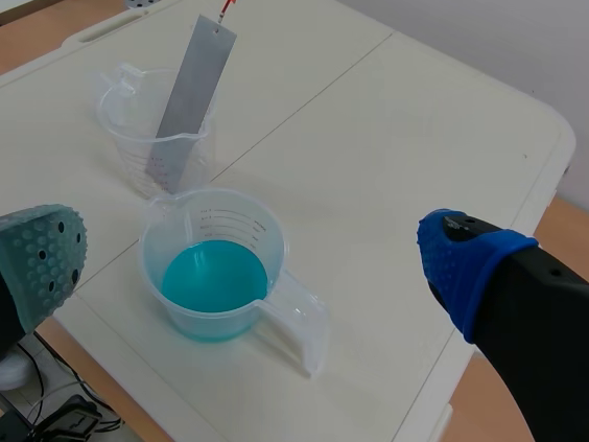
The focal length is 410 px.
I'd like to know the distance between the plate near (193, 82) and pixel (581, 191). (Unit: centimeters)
About 68.5cm, straight-line.

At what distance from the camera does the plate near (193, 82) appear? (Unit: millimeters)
Approximately 334mm.

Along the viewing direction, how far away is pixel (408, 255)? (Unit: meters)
I'd say 0.372m.

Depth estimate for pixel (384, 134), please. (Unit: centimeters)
Estimated at 45.3cm.

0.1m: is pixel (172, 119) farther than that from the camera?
Yes.

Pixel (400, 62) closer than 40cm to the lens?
No.

